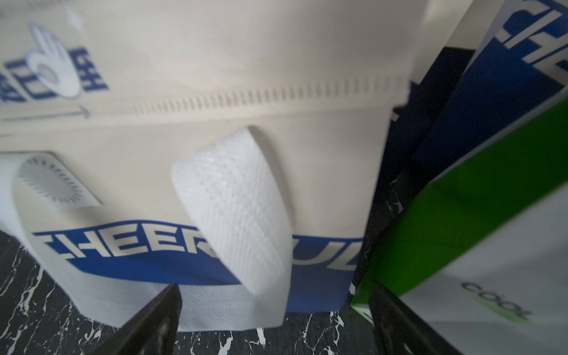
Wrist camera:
Q: how far is the hand from the bag located at (133, 84) at the finger tips
(Unit: cm)
A: 9.5 centimetres
